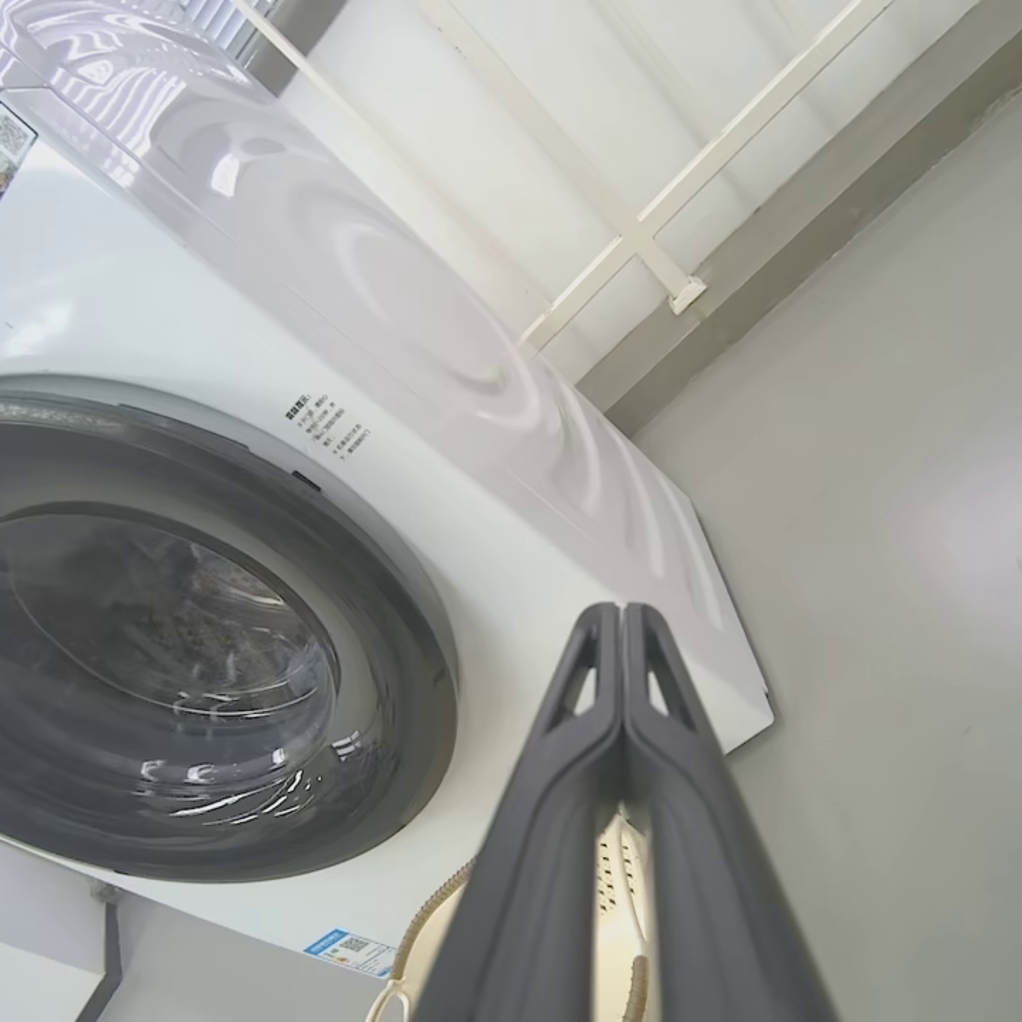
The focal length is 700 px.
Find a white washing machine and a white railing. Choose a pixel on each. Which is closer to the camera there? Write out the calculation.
White washing machine: pixel (180, 520), depth ≈ 41.9 cm
White railing: pixel (723, 139), depth ≈ 105.0 cm
Compare the depths: 41.9 < 105.0
Closer to the camera: white washing machine
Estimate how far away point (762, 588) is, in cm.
74.9
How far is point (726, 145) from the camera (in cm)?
105.3
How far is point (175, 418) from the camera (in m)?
0.388
